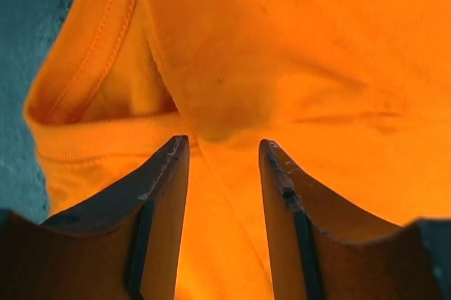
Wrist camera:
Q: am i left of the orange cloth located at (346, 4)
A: yes
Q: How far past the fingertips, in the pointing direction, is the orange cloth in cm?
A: about 5.2 cm
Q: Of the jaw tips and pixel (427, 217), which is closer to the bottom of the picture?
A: pixel (427, 217)
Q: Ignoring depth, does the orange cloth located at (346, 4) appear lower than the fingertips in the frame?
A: no
